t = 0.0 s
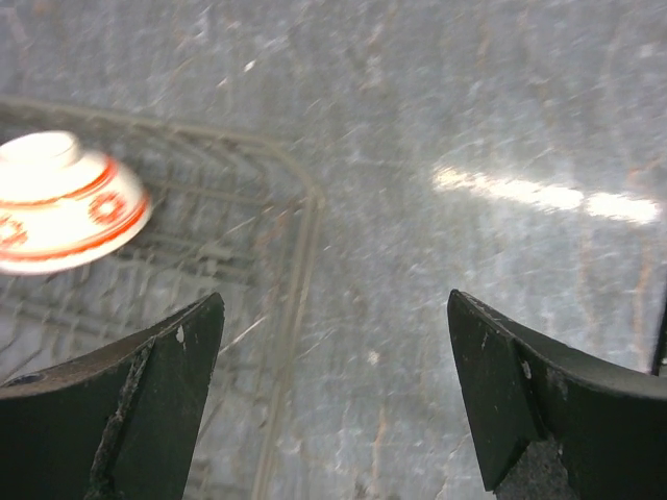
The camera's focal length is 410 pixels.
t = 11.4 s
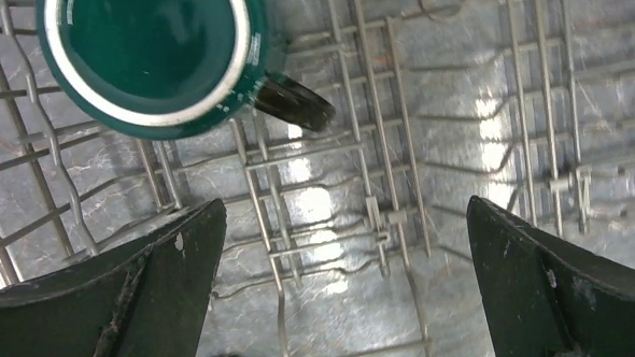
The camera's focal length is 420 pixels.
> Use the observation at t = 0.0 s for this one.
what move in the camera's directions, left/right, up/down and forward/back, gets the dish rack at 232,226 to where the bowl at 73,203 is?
8.3 centimeters to the left, then 1.0 centimeters up, then 7.9 centimeters back
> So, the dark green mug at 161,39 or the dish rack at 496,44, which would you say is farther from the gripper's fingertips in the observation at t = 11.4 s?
the dish rack
